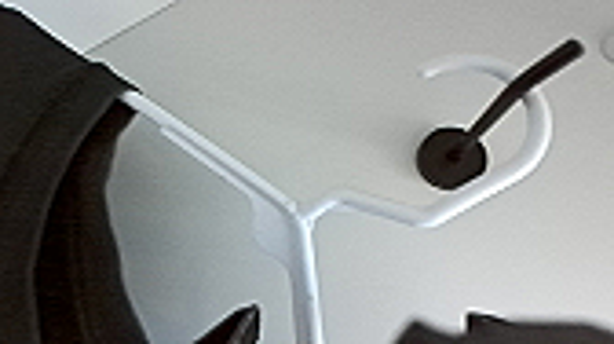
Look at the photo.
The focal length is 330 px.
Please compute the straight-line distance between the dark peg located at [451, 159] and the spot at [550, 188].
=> 5.7 centimetres
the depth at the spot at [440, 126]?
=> 20.4 centimetres
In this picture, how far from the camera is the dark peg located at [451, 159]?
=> 19.5 centimetres
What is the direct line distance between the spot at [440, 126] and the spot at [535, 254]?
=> 9.0 centimetres
